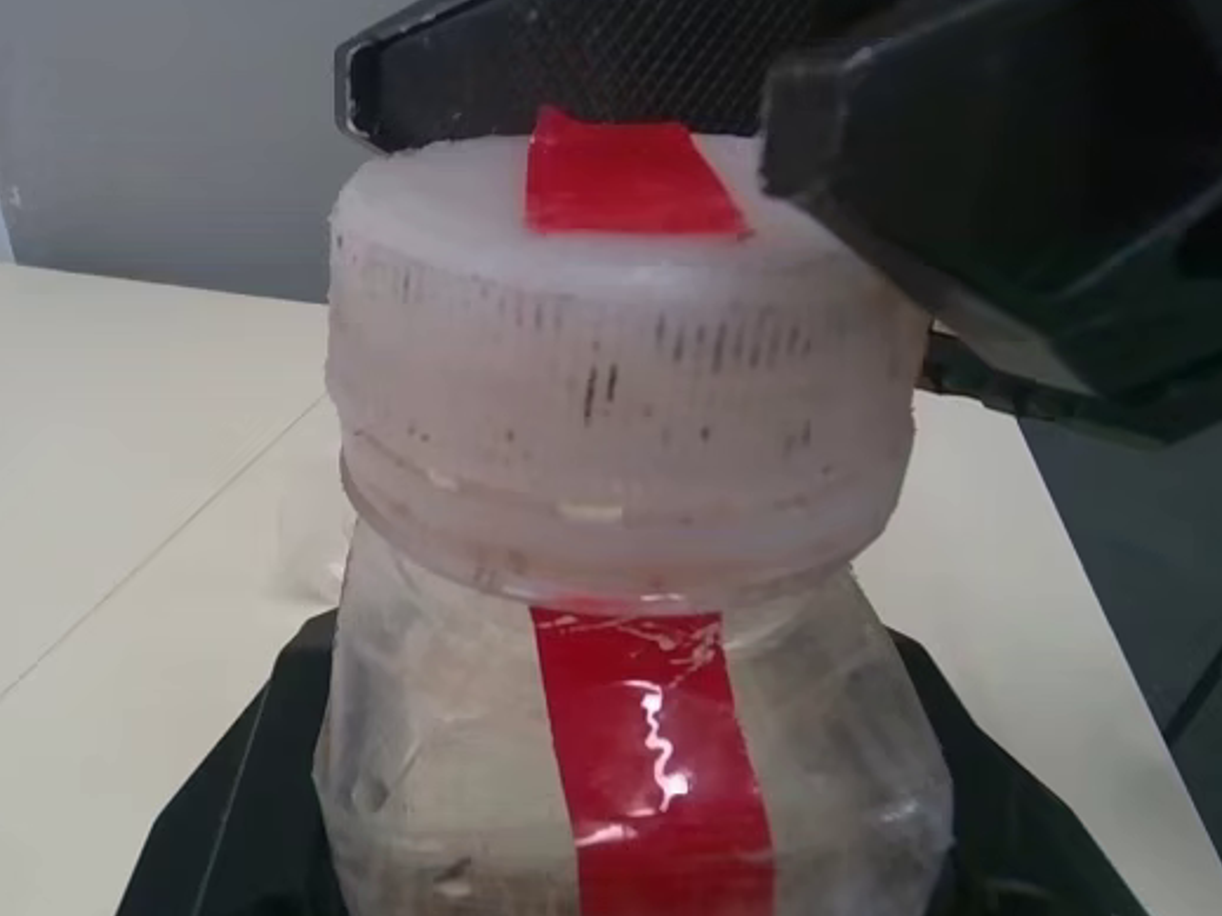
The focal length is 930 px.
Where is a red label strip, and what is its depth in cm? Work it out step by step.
Position in the image: (651, 837)
Opposite edges: (577, 859), (771, 834)
Apparent span = sqrt((771 - 577)**2 + (859 - 834)**2) = 196 px
True span ~ 1.2 cm
Depth = focal length * true span / apparent span = 930 * 1.2 / 196 = 5.7 cm
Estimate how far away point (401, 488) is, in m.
0.060
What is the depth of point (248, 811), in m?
0.063
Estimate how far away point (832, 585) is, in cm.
6.6
